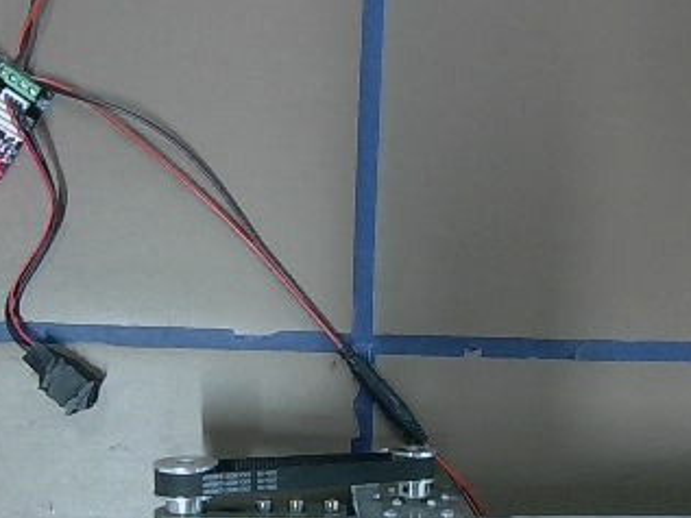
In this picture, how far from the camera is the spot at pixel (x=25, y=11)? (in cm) 48.1 cm
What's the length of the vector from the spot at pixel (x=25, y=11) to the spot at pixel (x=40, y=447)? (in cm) 20.7 cm
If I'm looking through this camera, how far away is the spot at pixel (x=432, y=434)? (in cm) 48.9 cm
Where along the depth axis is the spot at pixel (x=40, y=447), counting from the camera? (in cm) 48.3 cm
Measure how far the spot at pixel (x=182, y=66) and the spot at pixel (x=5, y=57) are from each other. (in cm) 8.1 cm
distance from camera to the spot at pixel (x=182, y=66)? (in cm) 48.4 cm
